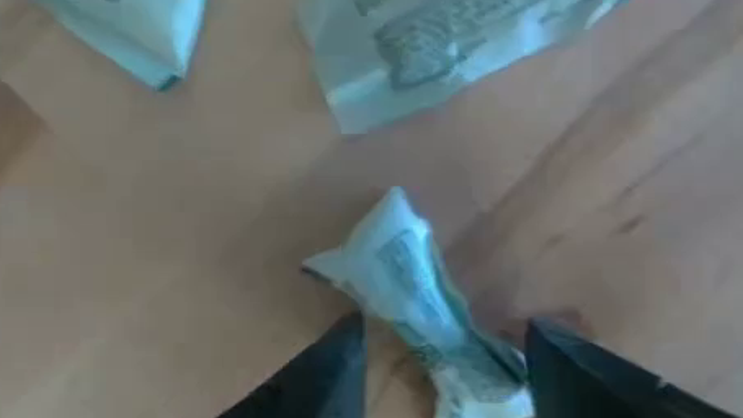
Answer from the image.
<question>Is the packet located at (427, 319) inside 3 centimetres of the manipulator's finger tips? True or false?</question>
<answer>true</answer>
